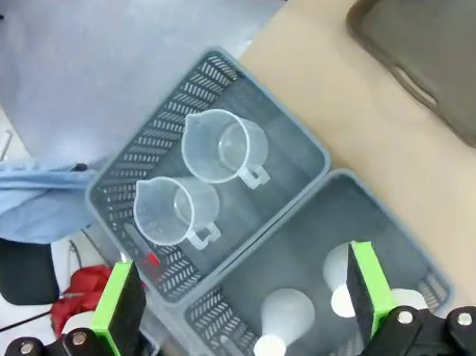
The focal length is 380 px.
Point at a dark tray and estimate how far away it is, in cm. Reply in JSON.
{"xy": [456, 40], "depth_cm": 45.9}
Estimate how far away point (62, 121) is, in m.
1.93
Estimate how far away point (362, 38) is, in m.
0.50
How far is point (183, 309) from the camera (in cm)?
49.4
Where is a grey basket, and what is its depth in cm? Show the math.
Location: (296, 163)
Edge pixels: (129, 255), (276, 101)
Size in the image = sqrt((276 - 129)^2 + (255 - 101)^2) = 213 px
Actual size: about 32.1 cm
Depth = focal length * actual size / size in the image = 380 * 32.1 / 213 = 57.3 cm
